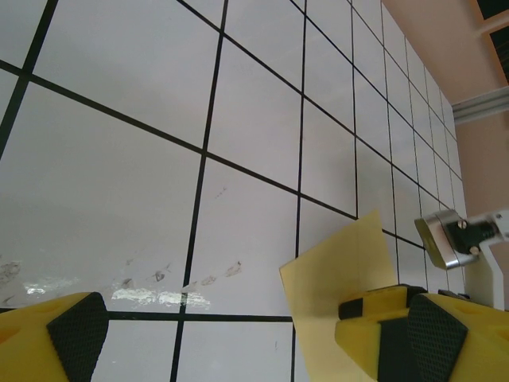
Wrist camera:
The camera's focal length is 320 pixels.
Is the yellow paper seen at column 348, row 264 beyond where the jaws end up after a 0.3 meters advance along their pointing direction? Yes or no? no
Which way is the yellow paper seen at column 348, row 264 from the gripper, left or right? That's right.
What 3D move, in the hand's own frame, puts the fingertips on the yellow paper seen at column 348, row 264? It's 0.091 meters right, 0.126 meters down and 0.175 meters forward in the gripper's frame.
